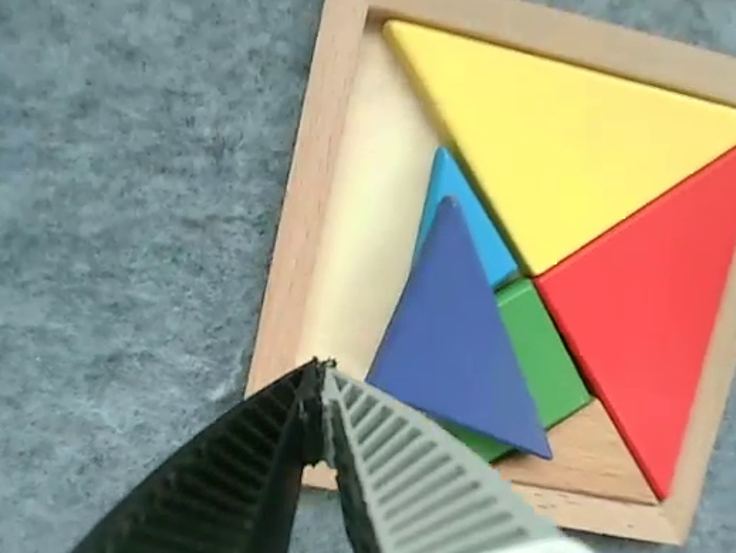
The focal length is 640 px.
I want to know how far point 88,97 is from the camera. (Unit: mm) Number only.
148
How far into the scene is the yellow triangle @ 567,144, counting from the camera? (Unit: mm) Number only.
154
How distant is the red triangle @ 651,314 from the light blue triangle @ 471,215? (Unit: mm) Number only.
52
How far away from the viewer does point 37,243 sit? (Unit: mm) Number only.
150
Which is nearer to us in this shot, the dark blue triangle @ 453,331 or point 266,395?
point 266,395
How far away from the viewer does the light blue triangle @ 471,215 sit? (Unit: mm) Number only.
153
